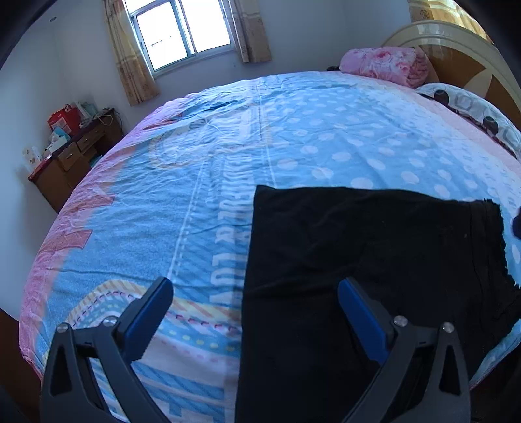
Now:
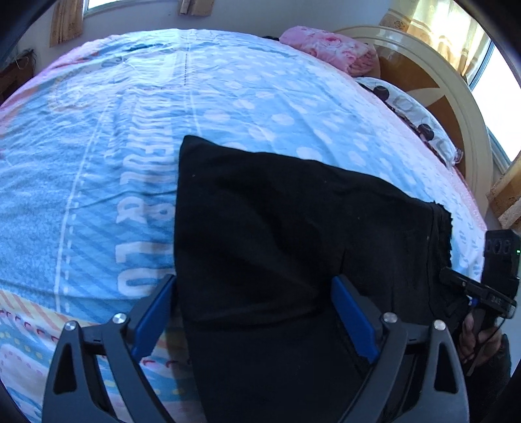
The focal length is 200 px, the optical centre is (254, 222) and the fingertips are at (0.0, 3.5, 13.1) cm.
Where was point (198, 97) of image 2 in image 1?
[273, 150]
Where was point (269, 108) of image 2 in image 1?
[330, 148]
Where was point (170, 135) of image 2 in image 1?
[253, 184]
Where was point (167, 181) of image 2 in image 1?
[250, 217]
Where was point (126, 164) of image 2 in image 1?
[221, 206]
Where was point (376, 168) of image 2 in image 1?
[432, 182]
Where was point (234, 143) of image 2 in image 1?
[298, 185]
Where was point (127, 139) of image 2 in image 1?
[221, 189]
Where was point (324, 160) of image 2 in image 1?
[374, 186]
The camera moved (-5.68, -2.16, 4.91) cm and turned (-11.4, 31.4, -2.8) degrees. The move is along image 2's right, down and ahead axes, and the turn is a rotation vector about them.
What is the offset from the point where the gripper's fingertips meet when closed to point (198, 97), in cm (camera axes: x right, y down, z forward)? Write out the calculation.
In image 1: (273, 150)
Lens distortion: too large to triangulate
Depth by eye ≈ 23.1 cm
Right of the camera ≈ -7.8 cm
Down from the camera ≈ -17.4 cm
Offset = (right, down, depth) - fingertips = (-7.8, -17.4, 23.1) - (0.0, 3.5, 13.1) = (-7.8, -20.9, 10.0) cm
Is that point where the fingertips would close? no
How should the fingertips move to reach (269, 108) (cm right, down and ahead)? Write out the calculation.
In image 1: (330, 148)
Lens distortion: too large to triangulate
Depth by eye ≈ 25.4 cm
Right of the camera ≈ 2.1 cm
Down from the camera ≈ -16.5 cm
Offset = (right, down, depth) - fingertips = (2.1, -16.5, 25.4) - (0.0, 3.5, 13.1) = (2.1, -20.0, 12.3) cm
Is that point where the fingertips would close? no
